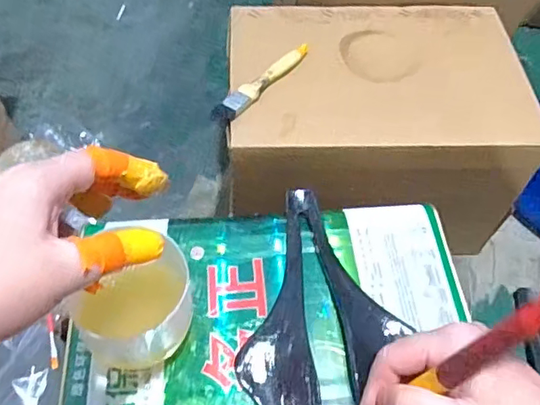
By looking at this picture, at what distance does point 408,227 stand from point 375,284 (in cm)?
7.2

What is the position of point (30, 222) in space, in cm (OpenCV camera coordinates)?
(-11.0, 0.9, 24.0)

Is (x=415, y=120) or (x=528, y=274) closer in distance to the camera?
(x=415, y=120)

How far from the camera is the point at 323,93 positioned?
0.608m

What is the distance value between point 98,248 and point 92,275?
13mm

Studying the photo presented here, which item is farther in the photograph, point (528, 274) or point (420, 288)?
point (528, 274)

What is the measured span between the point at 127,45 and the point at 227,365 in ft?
2.528

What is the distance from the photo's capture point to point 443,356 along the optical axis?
0.938 feet

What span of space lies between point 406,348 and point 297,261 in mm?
187

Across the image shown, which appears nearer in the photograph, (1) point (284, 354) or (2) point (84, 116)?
(1) point (284, 354)

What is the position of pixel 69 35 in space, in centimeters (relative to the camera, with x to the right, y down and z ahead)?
(-39.3, -32.8, 102.7)

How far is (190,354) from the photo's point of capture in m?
0.440

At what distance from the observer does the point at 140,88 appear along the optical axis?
95.0 cm

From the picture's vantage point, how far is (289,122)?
0.584 m

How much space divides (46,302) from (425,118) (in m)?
0.476

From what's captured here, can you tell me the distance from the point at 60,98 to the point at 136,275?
1.936 ft

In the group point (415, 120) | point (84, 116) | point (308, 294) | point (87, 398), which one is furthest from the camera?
point (84, 116)

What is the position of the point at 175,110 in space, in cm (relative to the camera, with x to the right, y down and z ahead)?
(-16.6, -16.3, 92.1)

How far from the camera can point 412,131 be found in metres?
0.589

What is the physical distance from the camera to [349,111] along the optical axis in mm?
601

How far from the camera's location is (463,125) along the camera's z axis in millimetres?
585

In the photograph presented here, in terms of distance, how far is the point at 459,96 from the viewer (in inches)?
23.70

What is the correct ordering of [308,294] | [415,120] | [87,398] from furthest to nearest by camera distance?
[415,120] → [308,294] → [87,398]
